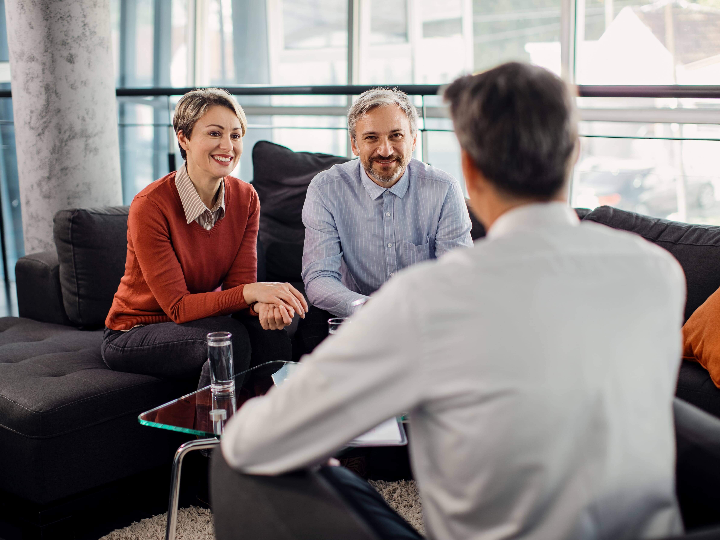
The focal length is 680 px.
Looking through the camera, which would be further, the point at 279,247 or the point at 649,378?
the point at 279,247

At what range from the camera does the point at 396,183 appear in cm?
219

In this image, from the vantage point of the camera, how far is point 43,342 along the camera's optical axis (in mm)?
2264

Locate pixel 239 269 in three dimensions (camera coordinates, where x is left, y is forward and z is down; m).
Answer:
(0.39, 2.17, 0.00)

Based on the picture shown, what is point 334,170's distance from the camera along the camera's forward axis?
230cm

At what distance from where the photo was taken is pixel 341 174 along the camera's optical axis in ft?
7.50

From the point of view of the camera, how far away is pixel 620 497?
729mm

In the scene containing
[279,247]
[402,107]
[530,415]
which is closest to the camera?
[530,415]

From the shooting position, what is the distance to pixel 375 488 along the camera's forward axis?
2120 millimetres

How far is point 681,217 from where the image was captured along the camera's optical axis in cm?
445

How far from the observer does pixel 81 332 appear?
2.42 m

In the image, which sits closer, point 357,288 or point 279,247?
point 357,288

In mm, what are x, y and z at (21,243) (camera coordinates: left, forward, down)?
(2880, 5707, -224)

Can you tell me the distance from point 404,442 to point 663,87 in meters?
2.03

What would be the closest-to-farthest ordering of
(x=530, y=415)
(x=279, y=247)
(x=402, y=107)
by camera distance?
1. (x=530, y=415)
2. (x=402, y=107)
3. (x=279, y=247)

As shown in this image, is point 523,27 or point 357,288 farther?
point 523,27

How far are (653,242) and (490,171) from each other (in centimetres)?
167

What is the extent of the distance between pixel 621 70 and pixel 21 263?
370 centimetres

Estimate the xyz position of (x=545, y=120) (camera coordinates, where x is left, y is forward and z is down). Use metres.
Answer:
(-0.21, 0.75, -0.17)

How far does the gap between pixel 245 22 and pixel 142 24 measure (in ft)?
3.33

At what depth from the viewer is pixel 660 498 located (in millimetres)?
764

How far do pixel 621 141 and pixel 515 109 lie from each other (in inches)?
170

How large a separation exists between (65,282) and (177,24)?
13.4ft
